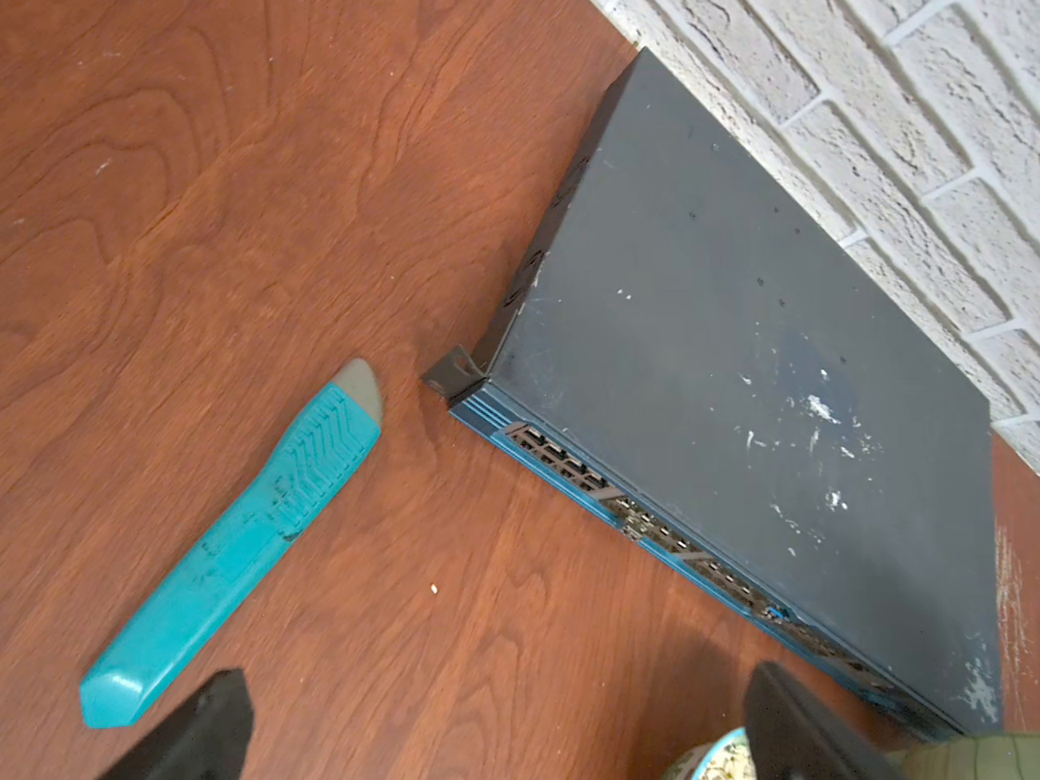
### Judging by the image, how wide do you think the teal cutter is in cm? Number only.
2.7

